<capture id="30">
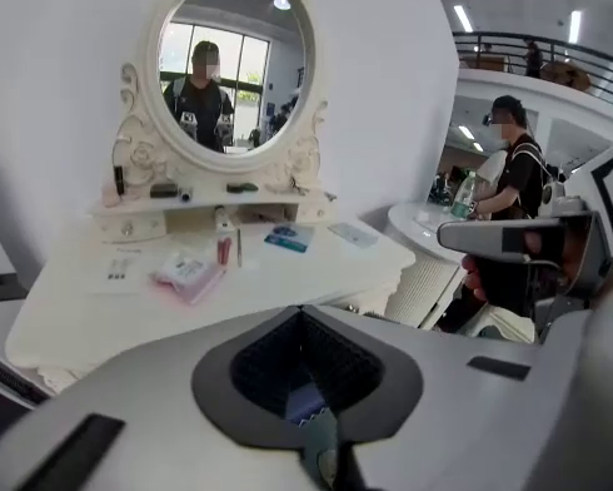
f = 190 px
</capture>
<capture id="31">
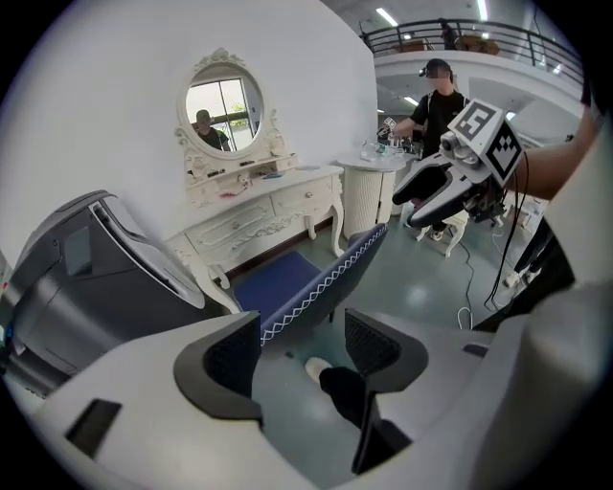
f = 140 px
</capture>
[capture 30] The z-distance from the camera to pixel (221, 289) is 33.0 cm.
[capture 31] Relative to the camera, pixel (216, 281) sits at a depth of 108.8 cm.
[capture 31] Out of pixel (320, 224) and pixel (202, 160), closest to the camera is pixel (202, 160).
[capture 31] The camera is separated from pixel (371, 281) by 107.3 cm.
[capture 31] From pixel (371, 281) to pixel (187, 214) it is 125.9 cm.
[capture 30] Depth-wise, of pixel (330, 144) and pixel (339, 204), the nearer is pixel (330, 144).
